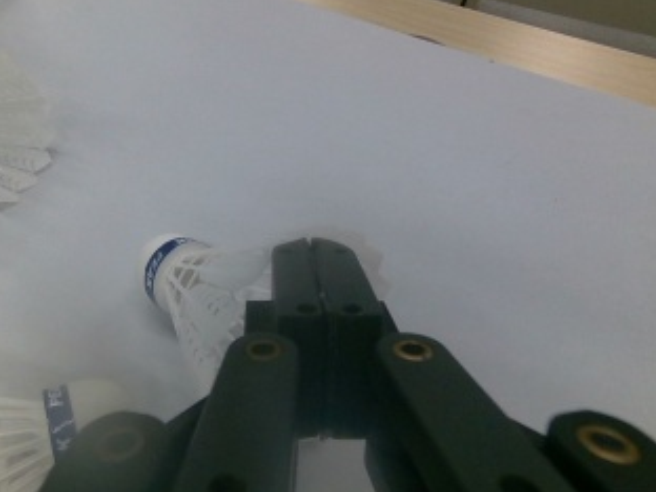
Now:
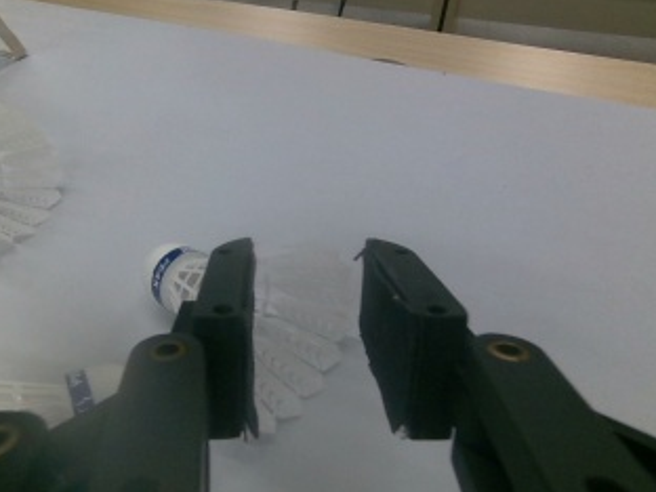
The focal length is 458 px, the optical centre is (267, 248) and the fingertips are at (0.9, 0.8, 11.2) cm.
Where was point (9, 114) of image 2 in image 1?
out of view
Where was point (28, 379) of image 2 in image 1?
out of view
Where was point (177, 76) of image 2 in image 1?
[190, 31]
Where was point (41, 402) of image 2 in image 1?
[10, 428]
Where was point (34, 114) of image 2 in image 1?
[25, 58]
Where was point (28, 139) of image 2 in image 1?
[16, 89]
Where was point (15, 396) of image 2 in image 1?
out of view
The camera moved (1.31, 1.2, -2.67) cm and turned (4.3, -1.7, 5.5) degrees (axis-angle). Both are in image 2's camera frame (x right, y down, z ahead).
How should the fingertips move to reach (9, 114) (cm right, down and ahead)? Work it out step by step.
Match in image 1: out of view, so can't triangulate
Depth by eye ≈ 21.8 cm
Right of the camera ≈ -12.4 cm
Down from the camera ≈ -6.5 cm
Offset = (right, down, depth) - fingertips = (-12.4, -6.5, 21.8) - (0.9, 0.8, 11.2) = (-13.3, -7.3, 10.6) cm
Between the fingers? no
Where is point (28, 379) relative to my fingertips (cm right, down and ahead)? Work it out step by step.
Match in image 1: out of view, so can't triangulate
Depth by eye ≈ 17.2 cm
Right of the camera = (x - centre x) * depth / focal length = (28 - 267) * 17.2 / 458 = -9.0 cm
Down from the camera = (y - centre y) * depth / focal length = (379 - 248) * 17.2 / 458 = 4.9 cm
Offset = (right, down, depth) - fingertips = (-9.0, 4.9, 17.2) - (0.9, 0.8, 11.2) = (-9.9, 4.1, 6.0) cm
Between the fingers? no
